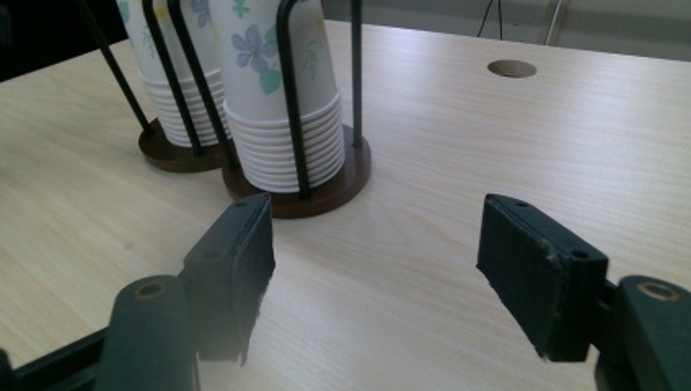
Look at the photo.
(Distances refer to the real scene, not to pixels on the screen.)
* **distance from the spot at x=569, y=240 to the spot at x=664, y=101:** 340 mm
* **camera-to-spot at x=357, y=338 distance:** 165 mm
* **camera range to the spot at x=569, y=240:** 72 mm
